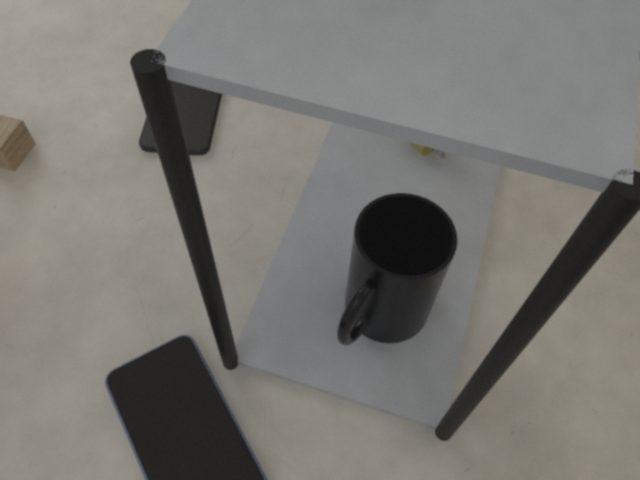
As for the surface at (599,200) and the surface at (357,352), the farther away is the surface at (357,352).
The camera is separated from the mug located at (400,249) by 51cm.
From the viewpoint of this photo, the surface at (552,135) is 21cm away.
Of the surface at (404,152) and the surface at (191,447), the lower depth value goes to the surface at (191,447).
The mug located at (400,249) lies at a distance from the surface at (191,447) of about 23cm.
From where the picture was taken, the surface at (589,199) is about 60cm away.
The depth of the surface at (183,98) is 65cm.
